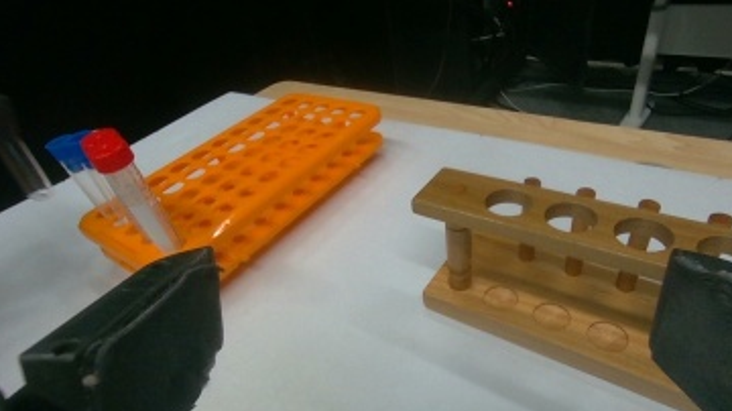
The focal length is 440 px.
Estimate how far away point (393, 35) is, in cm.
150.7
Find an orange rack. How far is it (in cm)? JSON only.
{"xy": [236, 190], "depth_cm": 33.2}
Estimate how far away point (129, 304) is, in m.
0.065
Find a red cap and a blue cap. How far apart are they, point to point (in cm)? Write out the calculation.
Red cap: at (106, 151), depth ≈ 23.5 cm
Blue cap: at (66, 149), depth ≈ 27.1 cm
Offset in the image plane ≈ 4.9 cm
Depth offset = 27.1 − 23.5 = 3.6 cm
Total distance = √(offset in the image plane² + depth offset²) = √(4.9² + 3.6²) = 6.1 cm
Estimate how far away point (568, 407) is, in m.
0.219
